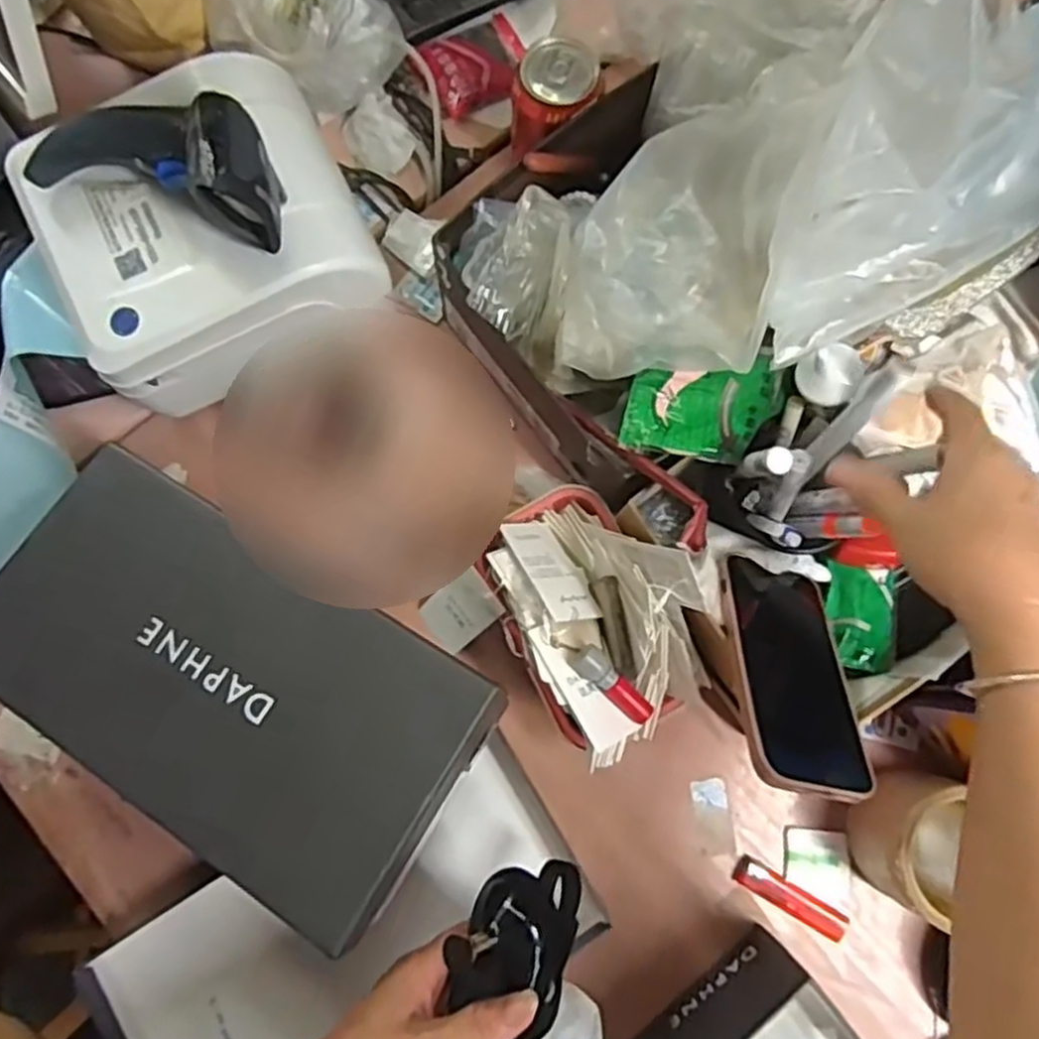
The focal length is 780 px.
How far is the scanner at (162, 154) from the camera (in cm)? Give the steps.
Opposite edges: (23, 165), (281, 237)
Real span ≈ 16.0 cm
Span in pixels = √((281 − 23)² + (237 − 165)²) = 268 px
Depth = focal length × real span ÷ span in pixels = 780 × 16.0 ÷ 268 = 46.6 cm
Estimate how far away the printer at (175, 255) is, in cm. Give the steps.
Opposite edges: (80, 114), (224, 399)
Real span ≈ 21.7 cm
Span in pixels = √((224 − 80)² + (399 − 114)²) = 319 px
Depth = focal length × real span ÷ span in pixels = 780 × 21.7 ÷ 319 = 53.1 cm
